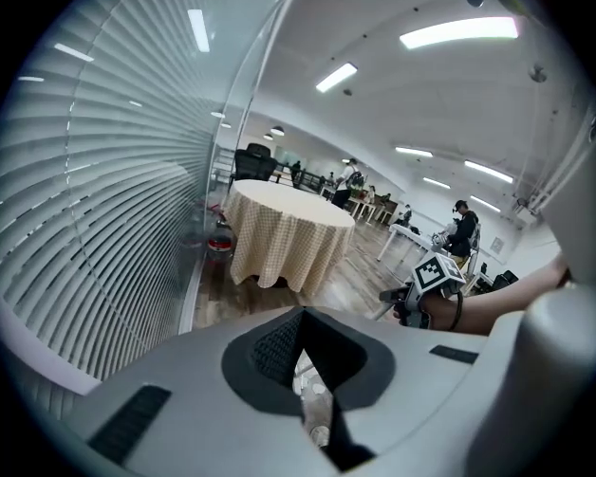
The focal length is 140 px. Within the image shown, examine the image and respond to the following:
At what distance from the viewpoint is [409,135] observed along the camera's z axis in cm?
286.5

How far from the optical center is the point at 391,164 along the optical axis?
4.253 meters

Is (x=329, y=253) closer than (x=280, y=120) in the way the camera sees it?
Yes

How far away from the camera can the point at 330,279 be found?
1.554m

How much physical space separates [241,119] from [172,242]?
2.387 meters

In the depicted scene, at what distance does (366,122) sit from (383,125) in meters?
0.513

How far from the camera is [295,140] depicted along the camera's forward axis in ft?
14.358

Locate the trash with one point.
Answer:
(312, 386)

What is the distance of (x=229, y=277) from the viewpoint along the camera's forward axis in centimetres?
112.5

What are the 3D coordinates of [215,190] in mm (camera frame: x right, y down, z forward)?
(-746, -438, 1175)

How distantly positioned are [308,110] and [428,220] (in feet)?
18.555

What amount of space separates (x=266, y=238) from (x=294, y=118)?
164.67 inches

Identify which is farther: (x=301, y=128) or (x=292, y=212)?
(x=301, y=128)

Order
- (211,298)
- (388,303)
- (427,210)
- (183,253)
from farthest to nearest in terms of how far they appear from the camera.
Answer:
(427,210)
(211,298)
(183,253)
(388,303)

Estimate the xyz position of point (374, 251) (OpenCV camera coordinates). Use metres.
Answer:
(1.587, 0.280, 2.778)

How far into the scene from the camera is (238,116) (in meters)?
1.434

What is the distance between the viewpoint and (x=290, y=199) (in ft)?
3.277

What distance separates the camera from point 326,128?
3557 mm
